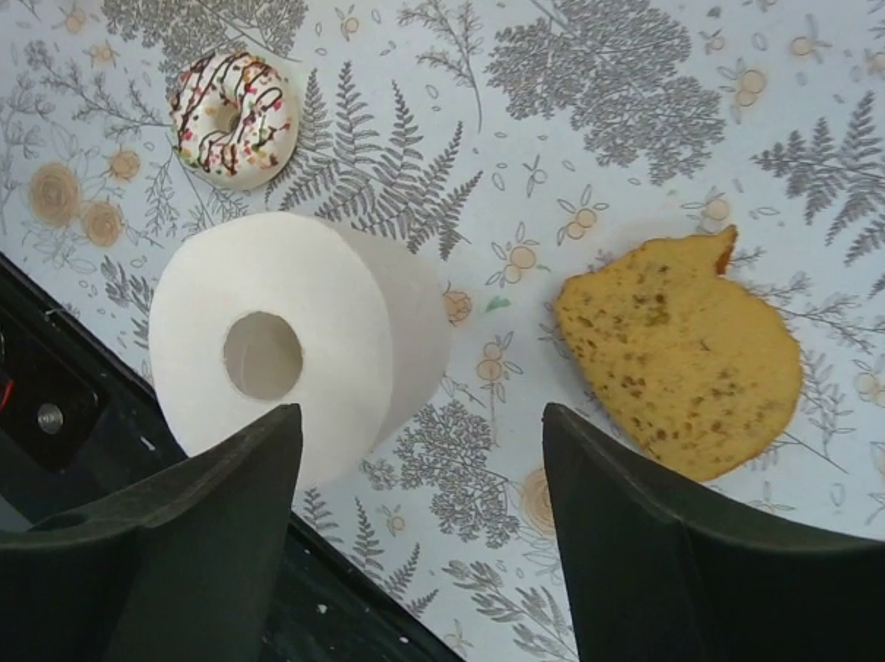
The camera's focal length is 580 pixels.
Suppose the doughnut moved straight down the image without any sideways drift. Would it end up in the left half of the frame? Yes
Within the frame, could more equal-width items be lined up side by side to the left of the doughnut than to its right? No
